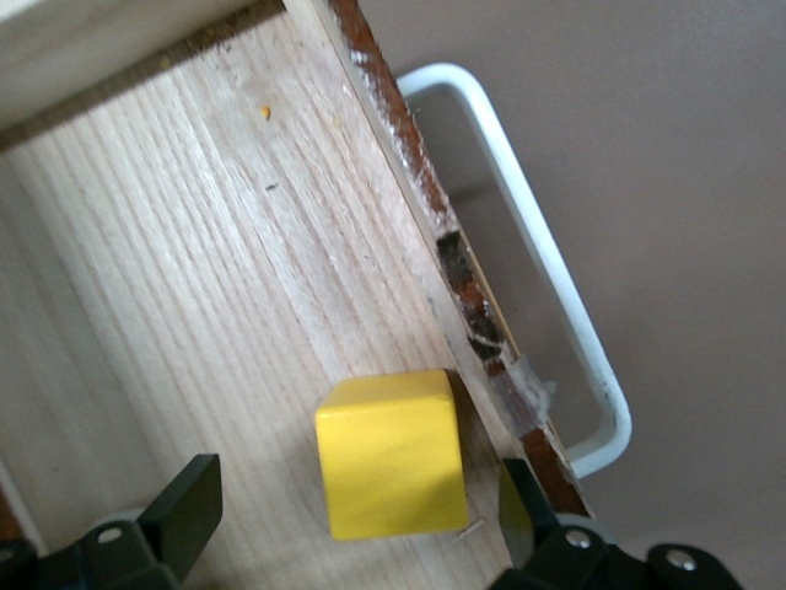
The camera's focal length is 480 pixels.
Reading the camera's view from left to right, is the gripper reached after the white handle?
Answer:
no
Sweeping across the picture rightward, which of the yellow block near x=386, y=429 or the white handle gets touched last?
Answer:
the white handle
